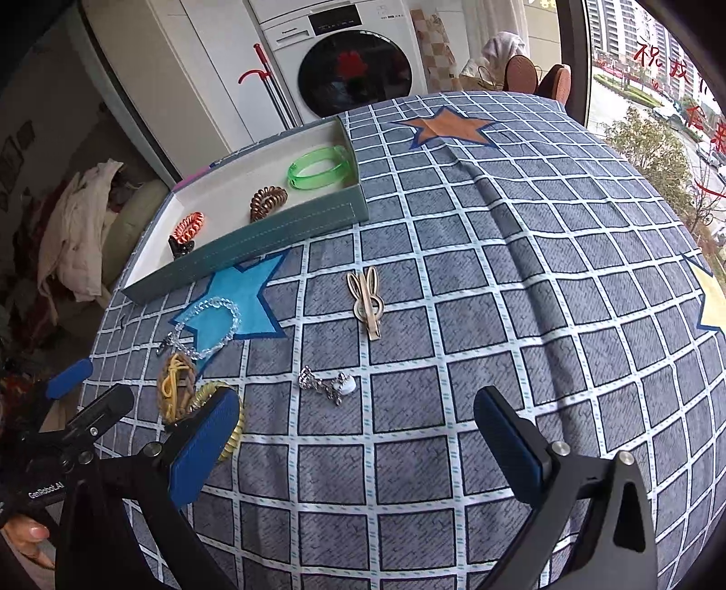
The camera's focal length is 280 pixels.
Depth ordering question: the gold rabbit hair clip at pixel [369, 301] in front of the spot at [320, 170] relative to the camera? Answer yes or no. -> Yes
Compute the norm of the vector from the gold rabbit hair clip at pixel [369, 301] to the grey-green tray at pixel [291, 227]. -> ~96 mm
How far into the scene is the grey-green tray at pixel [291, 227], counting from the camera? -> Estimated at 218 mm.
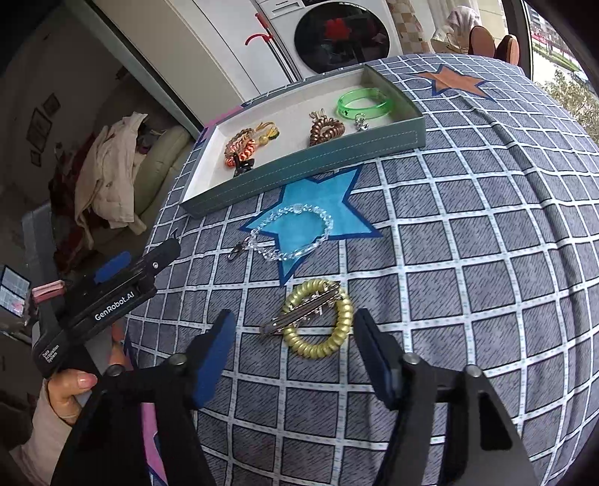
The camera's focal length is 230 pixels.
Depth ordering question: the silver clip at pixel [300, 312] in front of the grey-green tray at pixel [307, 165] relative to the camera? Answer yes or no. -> Yes
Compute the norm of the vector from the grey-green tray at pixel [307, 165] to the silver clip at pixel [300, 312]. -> ~142 mm
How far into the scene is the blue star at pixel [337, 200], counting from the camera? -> Estimated at 198 mm.
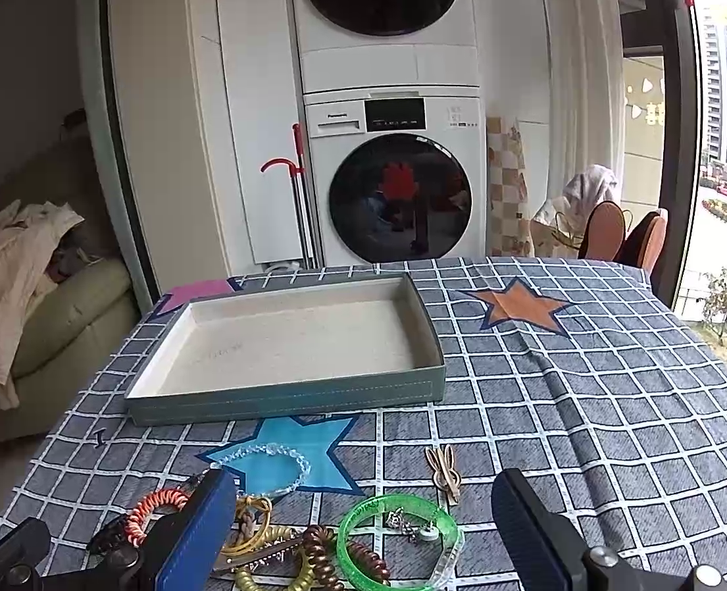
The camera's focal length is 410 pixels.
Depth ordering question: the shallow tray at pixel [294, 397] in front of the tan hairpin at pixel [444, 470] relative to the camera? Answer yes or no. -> No
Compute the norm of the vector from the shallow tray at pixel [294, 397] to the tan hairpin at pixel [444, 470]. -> ~135 mm
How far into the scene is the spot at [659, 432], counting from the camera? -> Estimated at 262 mm.
